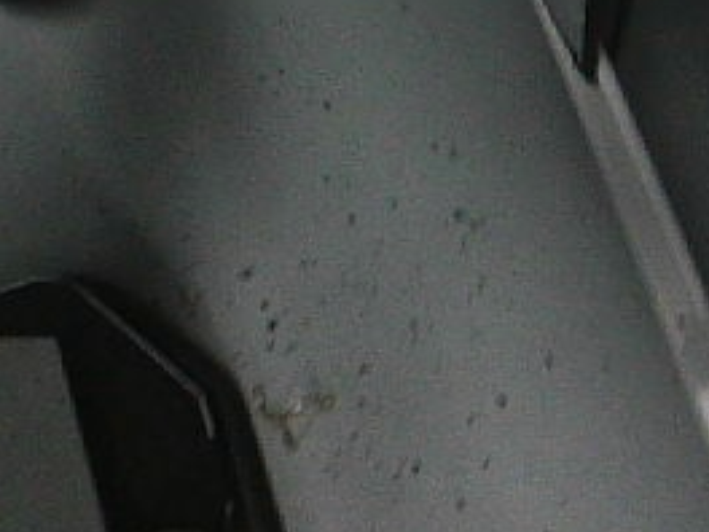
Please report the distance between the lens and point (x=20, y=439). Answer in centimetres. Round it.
81
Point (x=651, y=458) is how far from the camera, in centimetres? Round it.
103
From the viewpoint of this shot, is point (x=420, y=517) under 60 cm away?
no
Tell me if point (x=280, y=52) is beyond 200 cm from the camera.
no
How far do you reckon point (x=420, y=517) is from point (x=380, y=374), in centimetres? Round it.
11
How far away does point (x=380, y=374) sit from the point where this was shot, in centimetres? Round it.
107
